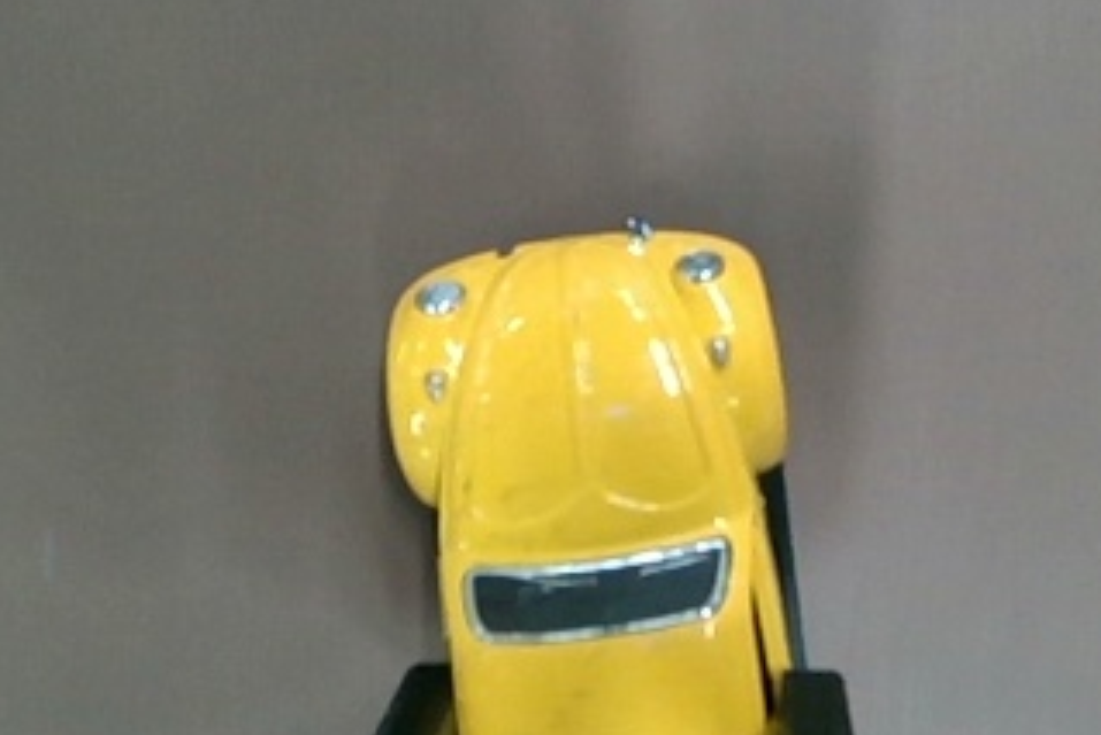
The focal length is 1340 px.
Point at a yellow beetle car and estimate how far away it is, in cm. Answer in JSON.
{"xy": [598, 605], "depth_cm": 14.2}
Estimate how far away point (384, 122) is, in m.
0.170
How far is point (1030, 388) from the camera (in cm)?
17.9
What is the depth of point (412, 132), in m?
0.170
